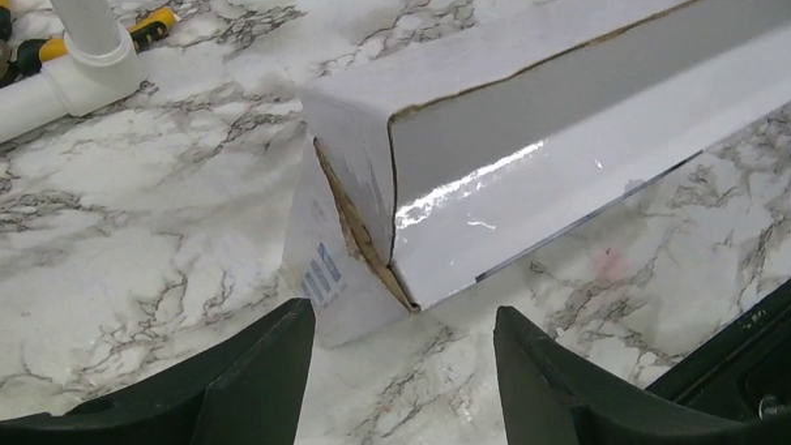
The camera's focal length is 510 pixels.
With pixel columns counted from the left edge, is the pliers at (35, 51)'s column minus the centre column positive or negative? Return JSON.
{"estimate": "negative"}
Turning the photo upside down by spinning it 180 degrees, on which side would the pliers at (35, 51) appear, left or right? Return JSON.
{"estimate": "right"}
